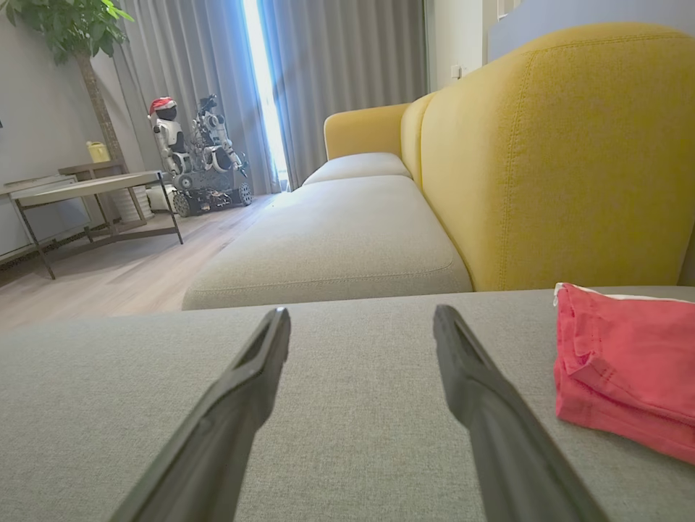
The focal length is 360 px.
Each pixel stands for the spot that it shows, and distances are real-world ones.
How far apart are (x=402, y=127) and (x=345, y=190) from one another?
1394mm

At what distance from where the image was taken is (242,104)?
367.6 cm

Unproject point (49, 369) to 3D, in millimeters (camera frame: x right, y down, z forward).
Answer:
(-331, 120, 387)

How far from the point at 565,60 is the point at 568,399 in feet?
1.488

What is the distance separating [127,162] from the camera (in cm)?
341.3

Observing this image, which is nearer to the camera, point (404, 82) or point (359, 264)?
point (359, 264)

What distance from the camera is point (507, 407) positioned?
0.221ft

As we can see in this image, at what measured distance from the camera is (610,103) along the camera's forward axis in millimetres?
465

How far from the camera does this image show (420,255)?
2.214 feet

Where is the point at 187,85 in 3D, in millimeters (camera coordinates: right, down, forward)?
(-1585, -1726, 3673)

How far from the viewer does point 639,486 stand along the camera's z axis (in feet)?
0.594

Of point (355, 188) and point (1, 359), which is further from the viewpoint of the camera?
point (355, 188)

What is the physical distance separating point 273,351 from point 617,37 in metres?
0.611

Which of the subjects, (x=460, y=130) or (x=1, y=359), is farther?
(x=460, y=130)

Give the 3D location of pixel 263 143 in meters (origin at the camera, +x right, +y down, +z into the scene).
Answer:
(-0.855, -1.193, 3.780)

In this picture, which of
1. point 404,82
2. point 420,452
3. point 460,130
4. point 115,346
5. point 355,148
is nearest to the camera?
point 420,452

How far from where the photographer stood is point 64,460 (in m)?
0.255

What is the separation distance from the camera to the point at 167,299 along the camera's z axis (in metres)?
1.526

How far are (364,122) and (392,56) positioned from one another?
1050 mm

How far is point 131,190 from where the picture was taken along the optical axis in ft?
10.186

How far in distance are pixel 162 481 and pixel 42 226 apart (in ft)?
9.644

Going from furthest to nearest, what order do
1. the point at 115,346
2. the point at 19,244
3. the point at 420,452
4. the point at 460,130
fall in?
the point at 19,244, the point at 460,130, the point at 115,346, the point at 420,452

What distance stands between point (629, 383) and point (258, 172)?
3954 mm
